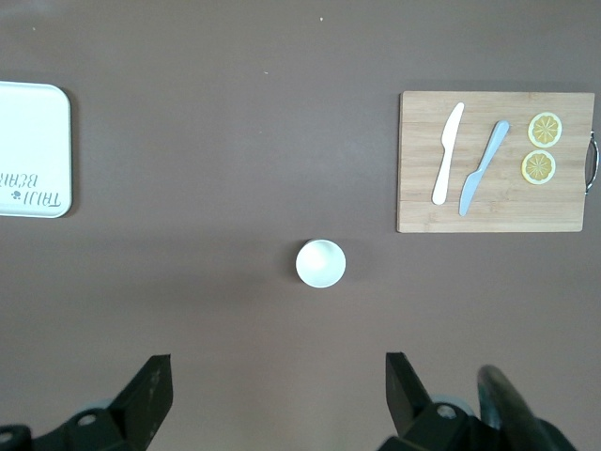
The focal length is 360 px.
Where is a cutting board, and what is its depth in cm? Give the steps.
Pixel: (508, 204)
Opposite edges: (398, 161), (584, 163)
Size in the image = √((584 - 398)² + (163 - 161)²) = 186 px
True size ≈ 33.3 cm
Depth = focal length × true size / size in the image = 360 × 33.3 / 186 = 64.5 cm
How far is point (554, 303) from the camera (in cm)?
67.1
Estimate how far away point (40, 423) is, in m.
0.665
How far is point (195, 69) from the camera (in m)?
0.608
